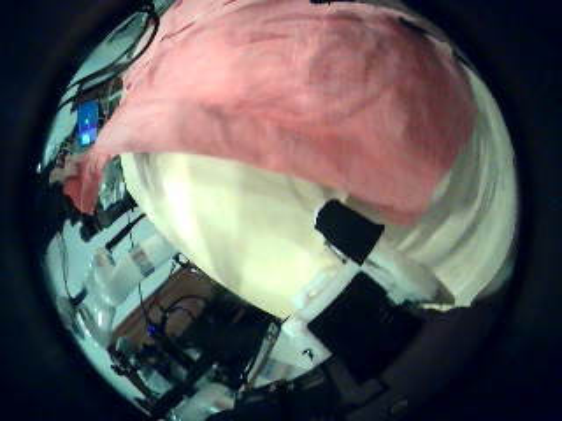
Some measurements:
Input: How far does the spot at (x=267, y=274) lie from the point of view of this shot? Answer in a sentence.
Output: The spot at (x=267, y=274) lies at roughly 15.0 cm from the camera.
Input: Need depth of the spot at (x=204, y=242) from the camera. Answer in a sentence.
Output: The scene depth at the spot at (x=204, y=242) is 18.5 cm.
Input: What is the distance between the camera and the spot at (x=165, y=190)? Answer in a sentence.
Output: The camera sees the spot at (x=165, y=190) at a depth of 17.7 cm.
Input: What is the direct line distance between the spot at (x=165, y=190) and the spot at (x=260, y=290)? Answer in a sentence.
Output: Measured in 3D, the distance from the spot at (x=165, y=190) to the spot at (x=260, y=290) is 21.9 cm.
